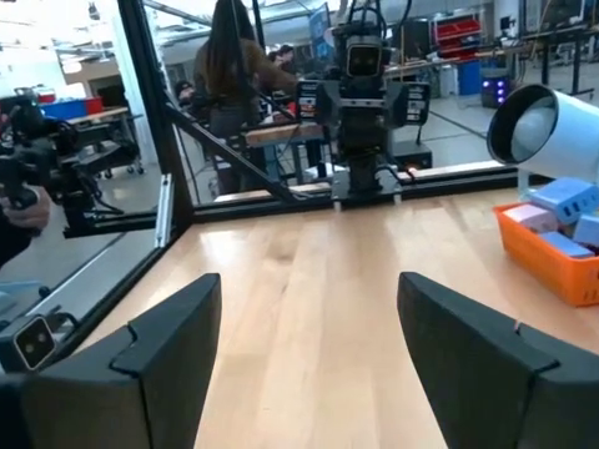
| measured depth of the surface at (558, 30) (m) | 5.147 |
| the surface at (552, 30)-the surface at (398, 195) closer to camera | surface at (398, 195) |
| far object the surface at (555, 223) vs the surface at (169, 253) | surface at (169, 253) |
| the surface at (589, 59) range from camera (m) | 5.307 |
